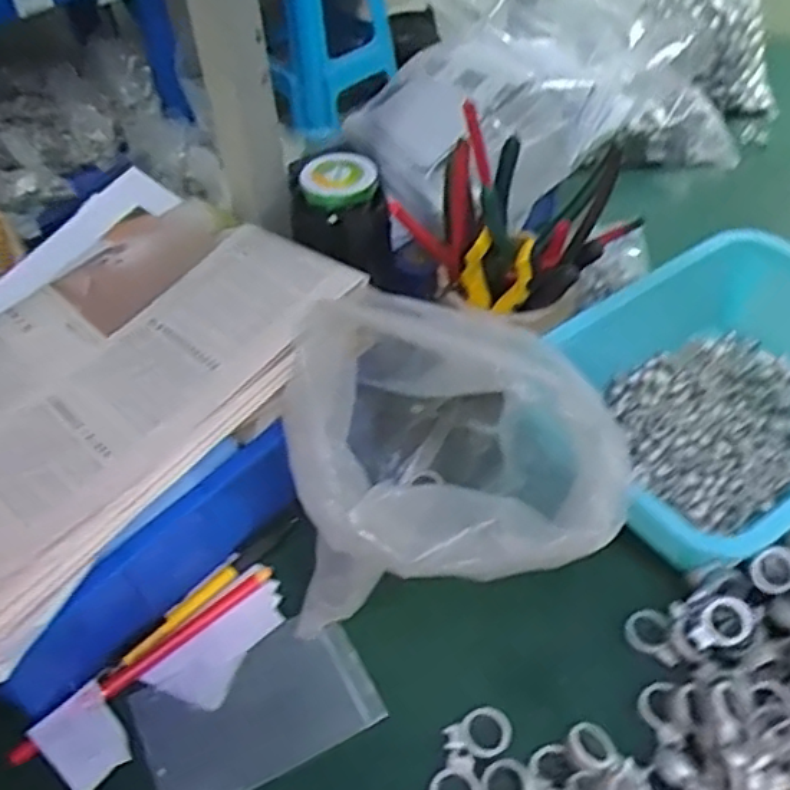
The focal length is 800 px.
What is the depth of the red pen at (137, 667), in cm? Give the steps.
Edge pixels: (10, 762), (270, 567)
Actual size across the line of sight ≈ 19.5 cm
Apparent size = √((270 - 10)² + (762 - 567)²) = 325 px
Depth = focal length × actual size / apparent size = 800 × 19.5 / 325 = 48.0 cm
